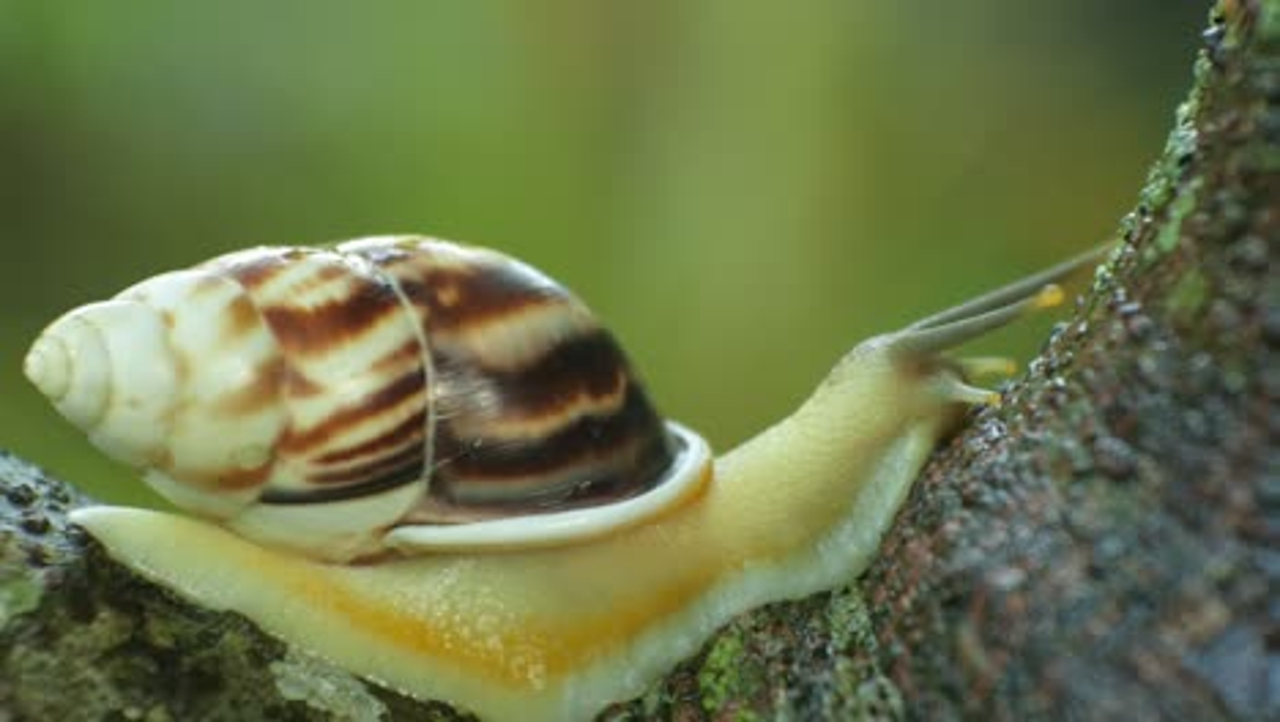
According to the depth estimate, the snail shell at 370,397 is 16.8 centimeters from the camera.
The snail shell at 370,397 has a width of 2.3 centimeters.
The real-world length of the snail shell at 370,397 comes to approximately 4.9 centimeters.
